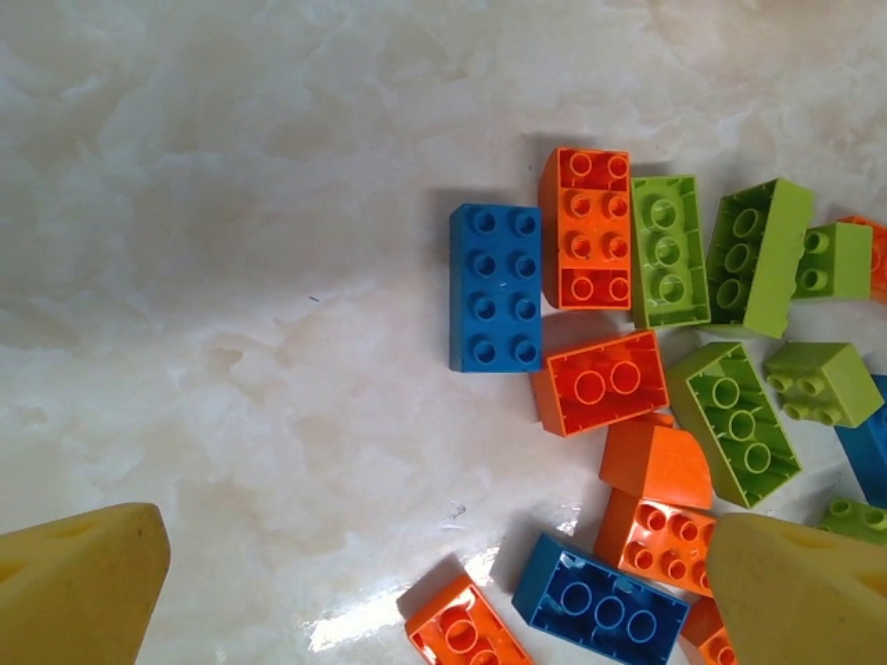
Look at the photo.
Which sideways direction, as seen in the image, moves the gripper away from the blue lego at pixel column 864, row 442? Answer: left
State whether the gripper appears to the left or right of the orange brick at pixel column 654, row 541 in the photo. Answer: left
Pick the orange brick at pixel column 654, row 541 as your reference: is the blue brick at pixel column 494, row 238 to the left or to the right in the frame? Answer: left
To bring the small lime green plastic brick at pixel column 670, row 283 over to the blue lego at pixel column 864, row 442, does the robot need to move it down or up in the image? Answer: down
